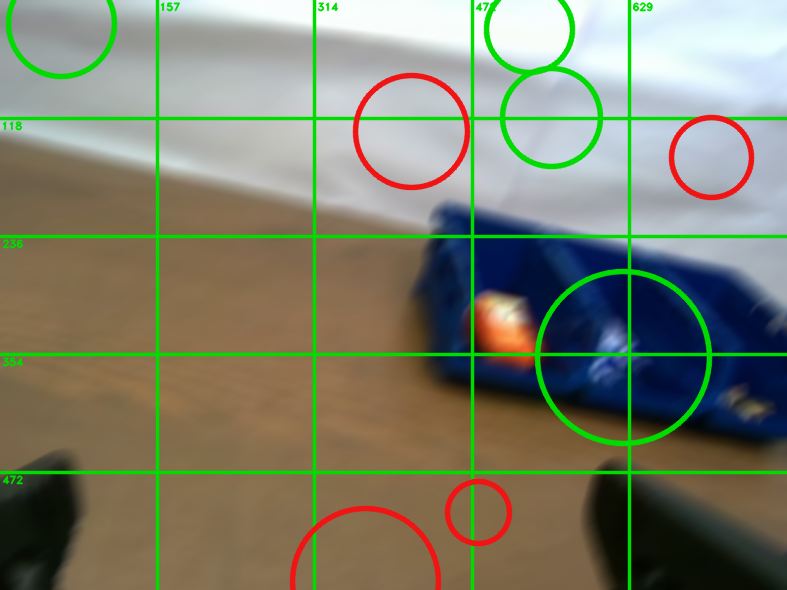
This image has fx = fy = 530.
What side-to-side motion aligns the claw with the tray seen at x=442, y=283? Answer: right 74 mm
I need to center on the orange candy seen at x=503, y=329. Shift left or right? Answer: right
